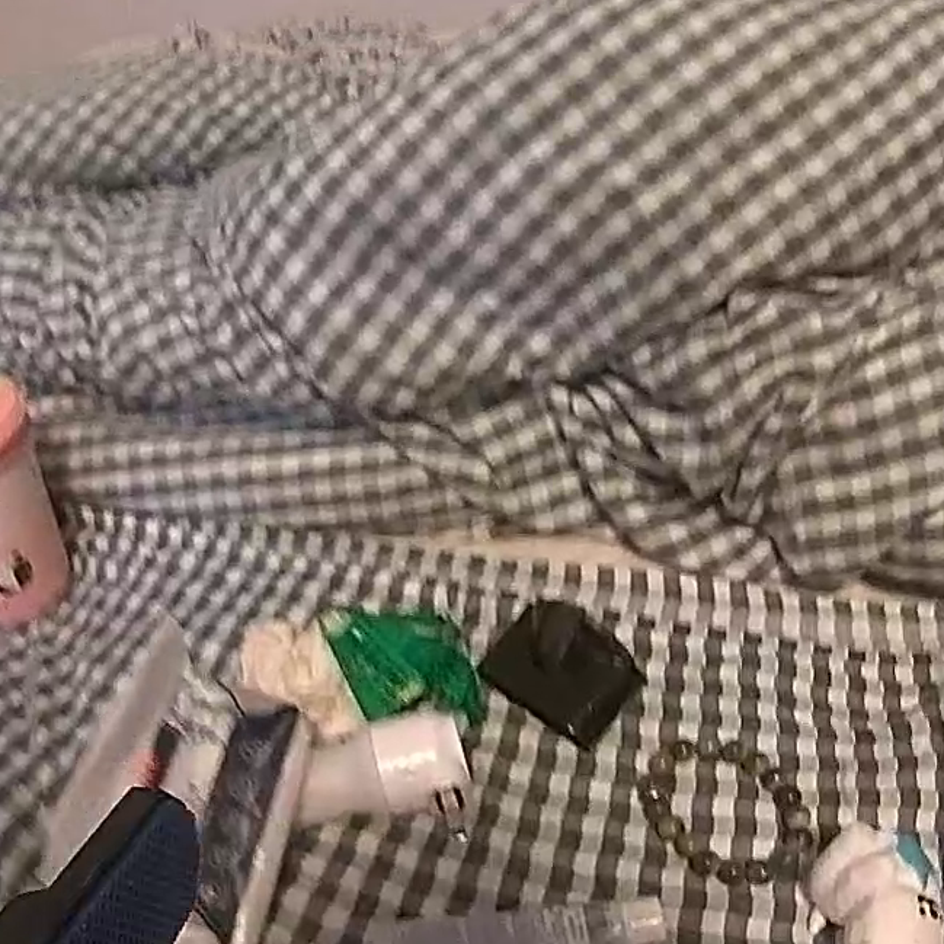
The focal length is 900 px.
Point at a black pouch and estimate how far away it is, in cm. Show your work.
Location: (563, 678)
Endpoints: (508, 625), (618, 716)
Apparent span = √((618 − 508)² + (716 − 625)²) = 143 px
Physical span ≈ 6.9 cm
Depth = focal length × physical span / apparent span = 900 × 6.9 / 143 = 43.4 cm
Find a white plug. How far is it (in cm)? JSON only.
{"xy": [396, 773], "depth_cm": 35.8}
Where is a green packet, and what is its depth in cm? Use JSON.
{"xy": [403, 671], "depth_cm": 40.0}
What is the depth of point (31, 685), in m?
0.43
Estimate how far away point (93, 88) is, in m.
0.51
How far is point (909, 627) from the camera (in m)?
0.45
